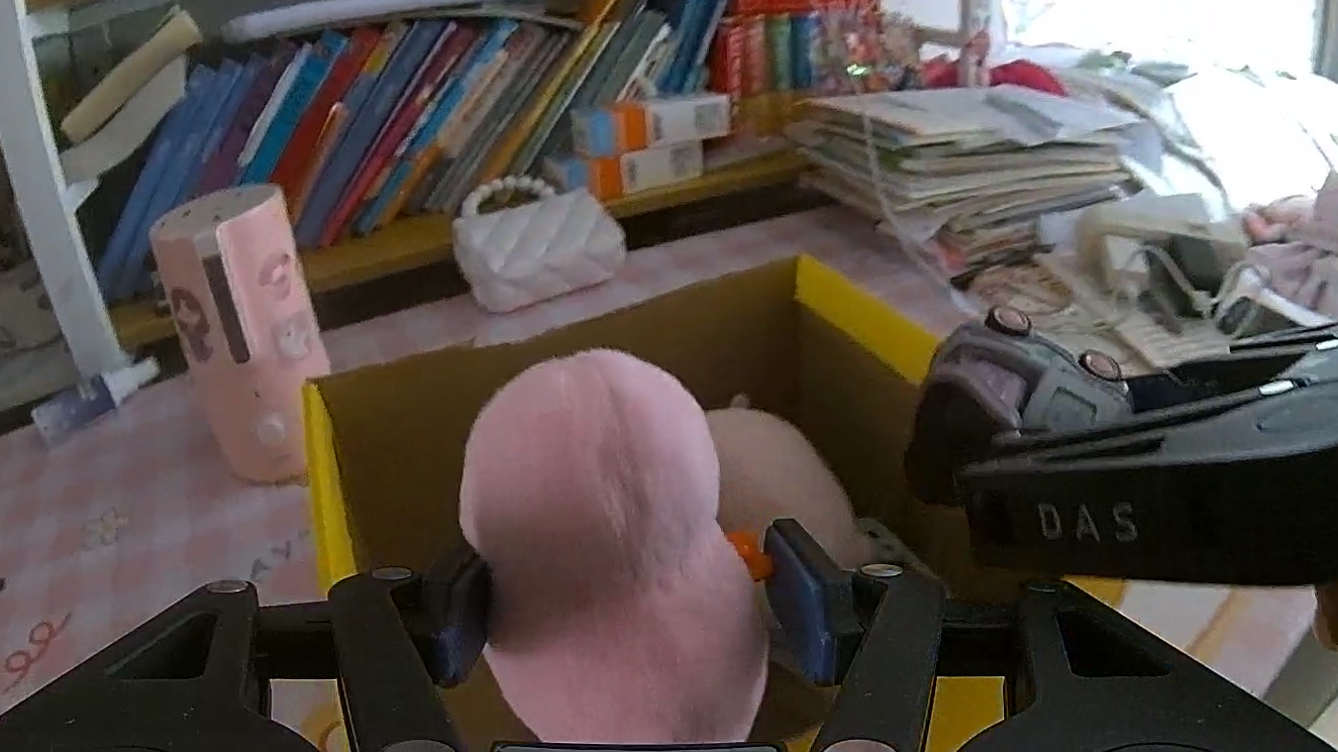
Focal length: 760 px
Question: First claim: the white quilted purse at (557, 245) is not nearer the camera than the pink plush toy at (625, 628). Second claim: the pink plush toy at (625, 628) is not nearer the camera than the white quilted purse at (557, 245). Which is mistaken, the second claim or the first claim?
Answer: the second claim

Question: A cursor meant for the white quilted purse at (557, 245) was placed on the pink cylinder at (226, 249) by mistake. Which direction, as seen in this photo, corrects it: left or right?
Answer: right

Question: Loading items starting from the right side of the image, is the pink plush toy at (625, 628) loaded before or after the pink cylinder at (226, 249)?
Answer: before

